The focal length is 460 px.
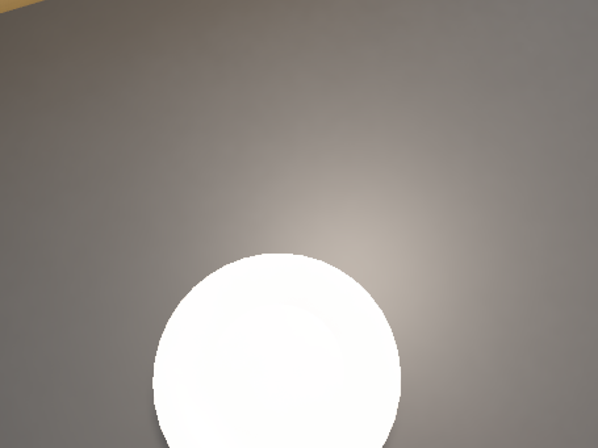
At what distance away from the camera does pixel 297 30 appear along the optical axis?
0.498 m

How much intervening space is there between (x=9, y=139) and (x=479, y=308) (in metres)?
0.454

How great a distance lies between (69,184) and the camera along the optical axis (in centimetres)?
41.8

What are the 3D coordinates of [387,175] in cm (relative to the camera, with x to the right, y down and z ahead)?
(7.8, -4.3, 41.4)

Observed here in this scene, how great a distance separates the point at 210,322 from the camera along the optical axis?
34.8 centimetres

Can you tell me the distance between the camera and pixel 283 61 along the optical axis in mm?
479

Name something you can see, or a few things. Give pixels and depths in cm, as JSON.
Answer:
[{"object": "plate", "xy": [277, 379], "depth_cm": 33.3}]

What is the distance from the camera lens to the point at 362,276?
37.2cm

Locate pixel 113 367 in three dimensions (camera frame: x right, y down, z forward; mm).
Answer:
(-141, 109, 343)

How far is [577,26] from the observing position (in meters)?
0.490

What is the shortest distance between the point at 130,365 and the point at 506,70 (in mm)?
440

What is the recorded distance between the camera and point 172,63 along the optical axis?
48.2cm

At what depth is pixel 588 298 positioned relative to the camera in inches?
14.16
